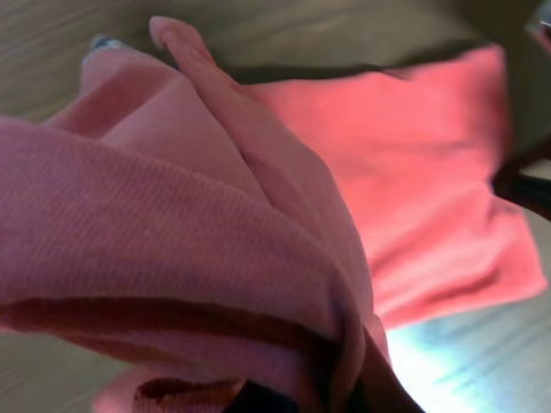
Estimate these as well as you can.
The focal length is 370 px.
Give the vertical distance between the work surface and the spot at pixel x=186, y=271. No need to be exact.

roughly 7 inches

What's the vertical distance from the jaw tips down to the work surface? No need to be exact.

roughly 6 inches

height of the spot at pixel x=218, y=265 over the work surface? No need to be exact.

roughly 7 inches

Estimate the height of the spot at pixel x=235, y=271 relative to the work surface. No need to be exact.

roughly 7 inches

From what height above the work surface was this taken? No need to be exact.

roughly 10 inches

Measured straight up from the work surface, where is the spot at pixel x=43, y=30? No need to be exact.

roughly 0 inches

